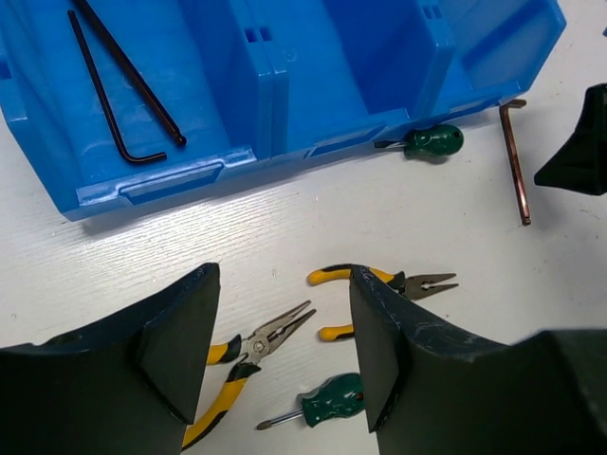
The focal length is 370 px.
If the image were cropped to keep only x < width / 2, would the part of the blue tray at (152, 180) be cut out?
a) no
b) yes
a
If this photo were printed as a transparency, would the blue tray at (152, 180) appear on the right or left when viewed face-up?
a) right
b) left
b
